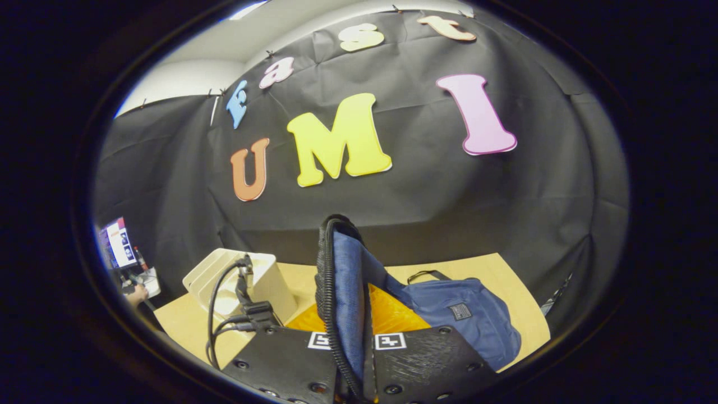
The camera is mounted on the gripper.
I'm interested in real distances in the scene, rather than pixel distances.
d(the spot at pixel (388, 242), the spot at pixel (231, 255)): 51.9 centimeters
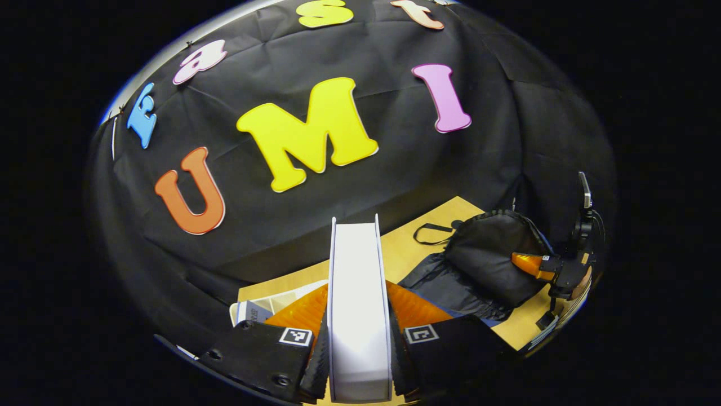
d(the spot at pixel (309, 77), the spot at pixel (452, 213)): 76.3 centimeters
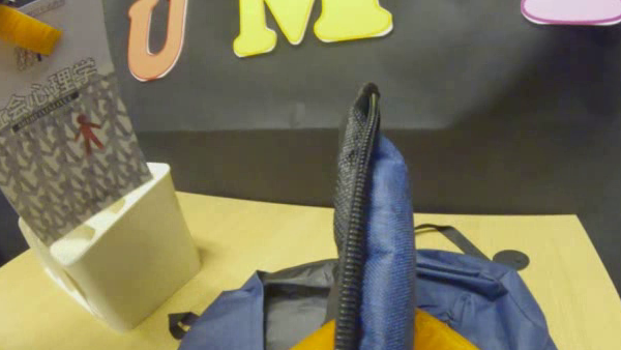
d(the spot at pixel (253, 175), the spot at pixel (510, 235)): 55.4 centimeters
